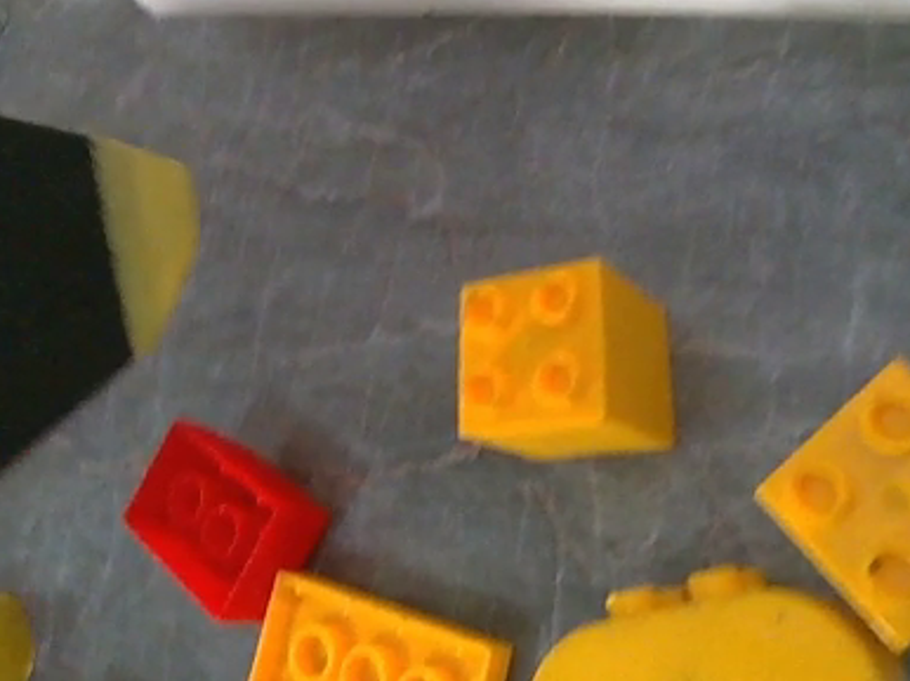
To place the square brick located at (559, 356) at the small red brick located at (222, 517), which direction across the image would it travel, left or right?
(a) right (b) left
b
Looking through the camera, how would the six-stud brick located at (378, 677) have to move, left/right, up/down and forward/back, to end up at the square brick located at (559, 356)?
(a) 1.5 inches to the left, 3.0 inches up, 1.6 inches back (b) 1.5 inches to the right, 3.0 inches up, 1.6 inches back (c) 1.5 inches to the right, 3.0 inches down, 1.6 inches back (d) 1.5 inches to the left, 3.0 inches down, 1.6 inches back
b
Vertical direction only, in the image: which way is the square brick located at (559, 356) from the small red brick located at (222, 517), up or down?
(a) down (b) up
b
